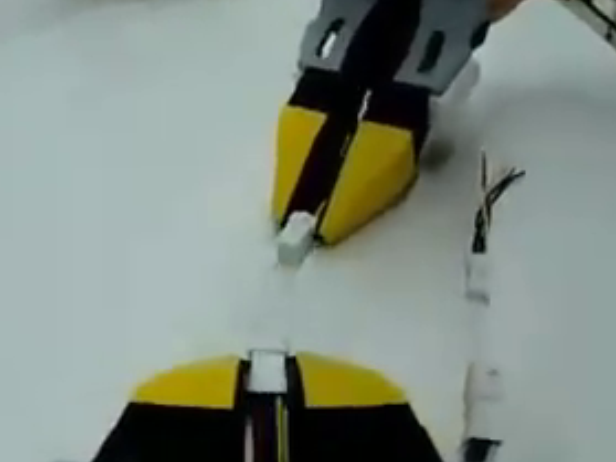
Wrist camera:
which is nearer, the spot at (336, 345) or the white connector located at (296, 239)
spot at (336, 345)
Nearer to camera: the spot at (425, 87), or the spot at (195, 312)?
spot at (195, 312)
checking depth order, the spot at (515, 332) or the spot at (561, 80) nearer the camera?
spot at (515, 332)
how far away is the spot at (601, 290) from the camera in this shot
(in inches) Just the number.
6.2
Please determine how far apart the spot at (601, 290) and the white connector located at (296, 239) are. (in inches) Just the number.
4.8
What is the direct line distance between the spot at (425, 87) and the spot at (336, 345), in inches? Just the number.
4.2
